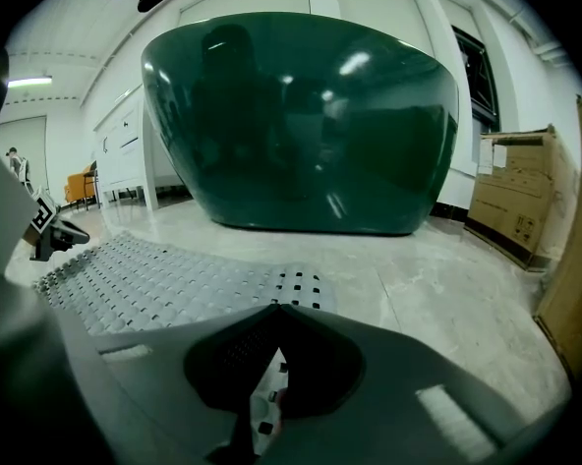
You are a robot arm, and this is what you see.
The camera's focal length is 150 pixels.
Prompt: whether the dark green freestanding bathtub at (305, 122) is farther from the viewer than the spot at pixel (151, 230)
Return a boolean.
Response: False

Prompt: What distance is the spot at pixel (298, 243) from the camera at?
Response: 35.3 centimeters.

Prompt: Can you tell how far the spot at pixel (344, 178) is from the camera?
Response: 30.3 centimeters.

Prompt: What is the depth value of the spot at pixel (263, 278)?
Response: 22.7 centimeters.

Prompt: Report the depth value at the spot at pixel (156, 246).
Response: 29.2 centimeters.

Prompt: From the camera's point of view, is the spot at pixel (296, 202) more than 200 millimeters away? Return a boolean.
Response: True

